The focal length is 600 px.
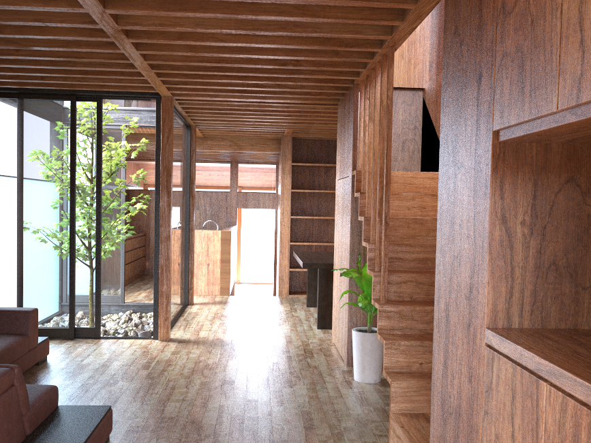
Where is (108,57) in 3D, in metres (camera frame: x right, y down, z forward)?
(-1.31, -1.15, 4.25)

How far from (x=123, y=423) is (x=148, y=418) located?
0.51 feet

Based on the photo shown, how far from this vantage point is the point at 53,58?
167 inches

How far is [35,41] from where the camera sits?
3942 mm

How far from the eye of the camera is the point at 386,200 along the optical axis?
377 centimetres

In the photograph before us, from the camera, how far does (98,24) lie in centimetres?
342

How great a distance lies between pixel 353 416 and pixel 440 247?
1.68 m

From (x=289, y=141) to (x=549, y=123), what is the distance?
710 centimetres

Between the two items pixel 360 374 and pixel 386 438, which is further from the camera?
pixel 360 374

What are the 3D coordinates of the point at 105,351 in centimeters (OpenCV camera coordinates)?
(-165, 113, 524)

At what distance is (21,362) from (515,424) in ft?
12.2

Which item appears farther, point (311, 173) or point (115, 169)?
point (311, 173)

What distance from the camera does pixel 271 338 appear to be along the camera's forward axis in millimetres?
5912

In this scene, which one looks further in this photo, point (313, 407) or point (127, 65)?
point (127, 65)

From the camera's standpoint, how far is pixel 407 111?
5900mm

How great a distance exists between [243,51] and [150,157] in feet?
23.5

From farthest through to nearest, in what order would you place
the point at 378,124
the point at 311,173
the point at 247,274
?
the point at 247,274 > the point at 311,173 > the point at 378,124

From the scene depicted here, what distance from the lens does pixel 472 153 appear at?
7.03 ft

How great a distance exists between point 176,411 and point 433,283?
5.99 ft

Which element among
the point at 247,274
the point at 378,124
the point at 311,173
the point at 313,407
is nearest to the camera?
the point at 313,407

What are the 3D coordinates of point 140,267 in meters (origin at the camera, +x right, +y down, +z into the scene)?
(-2.70, 0.80, 10.52)

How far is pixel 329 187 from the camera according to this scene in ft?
29.7

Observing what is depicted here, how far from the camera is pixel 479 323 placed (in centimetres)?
203
